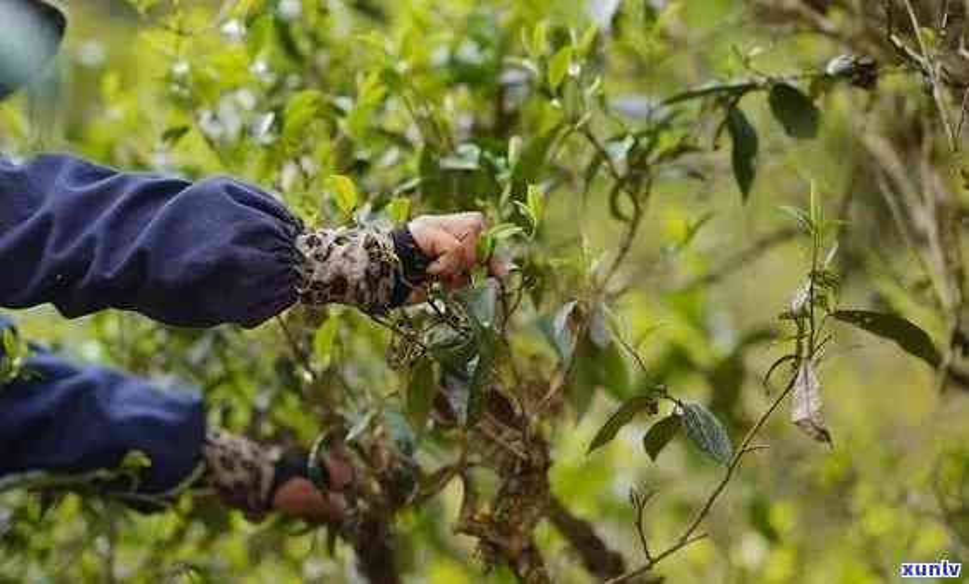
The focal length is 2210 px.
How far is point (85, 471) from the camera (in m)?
2.390
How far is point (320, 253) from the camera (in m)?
1.915
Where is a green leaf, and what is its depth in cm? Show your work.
Position in the image: (894, 332)
Opposite edges: (835, 311), (940, 356)
Size in pixels = √((940 − 835)² + (356 − 311)²) = 114 px
True size ≈ 10.5 cm
Distance from the camera = focal length × true size ÷ size in pixels = 2210 × 10.5 ÷ 114 = 203.6 cm
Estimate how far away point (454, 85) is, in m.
2.624
